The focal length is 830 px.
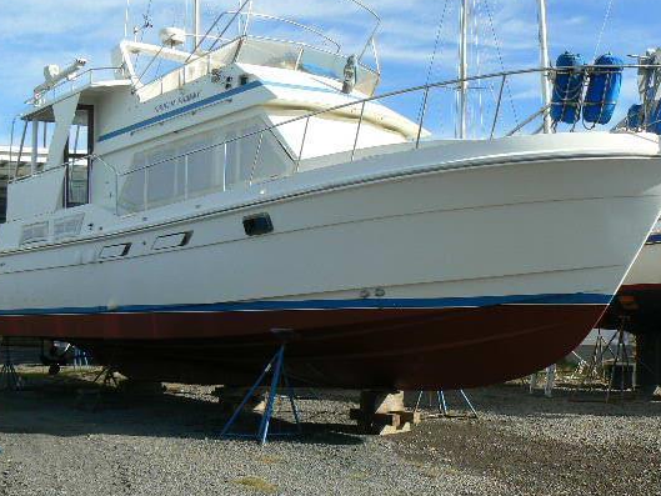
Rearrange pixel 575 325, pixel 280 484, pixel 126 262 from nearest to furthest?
pixel 280 484 → pixel 575 325 → pixel 126 262

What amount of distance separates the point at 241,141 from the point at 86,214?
2718 mm

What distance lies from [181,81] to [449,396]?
5.49m

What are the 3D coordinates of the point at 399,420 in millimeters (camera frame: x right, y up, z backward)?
(681, -1708, -8194)

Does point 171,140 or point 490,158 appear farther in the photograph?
point 171,140

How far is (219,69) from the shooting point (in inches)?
365

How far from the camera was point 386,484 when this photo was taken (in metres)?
5.97

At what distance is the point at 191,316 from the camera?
8.64m

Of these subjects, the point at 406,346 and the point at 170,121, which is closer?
the point at 406,346

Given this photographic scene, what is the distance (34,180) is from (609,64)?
829cm

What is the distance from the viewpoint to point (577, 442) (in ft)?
25.9

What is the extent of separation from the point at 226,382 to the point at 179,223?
2071mm

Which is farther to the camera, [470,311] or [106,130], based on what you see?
[106,130]

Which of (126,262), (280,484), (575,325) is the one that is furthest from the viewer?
(126,262)

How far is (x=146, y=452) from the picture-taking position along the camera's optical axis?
6865mm

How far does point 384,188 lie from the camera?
7020 millimetres

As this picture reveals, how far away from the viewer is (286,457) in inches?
270

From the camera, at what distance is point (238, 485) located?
18.9ft

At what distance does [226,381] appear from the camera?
31.5 ft

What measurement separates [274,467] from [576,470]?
2.42 metres

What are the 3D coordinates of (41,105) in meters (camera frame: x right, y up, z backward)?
(-4.16, 2.05, -12.08)

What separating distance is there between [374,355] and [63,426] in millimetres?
3333

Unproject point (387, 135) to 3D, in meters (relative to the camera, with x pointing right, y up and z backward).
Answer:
(0.65, 1.27, -9.43)
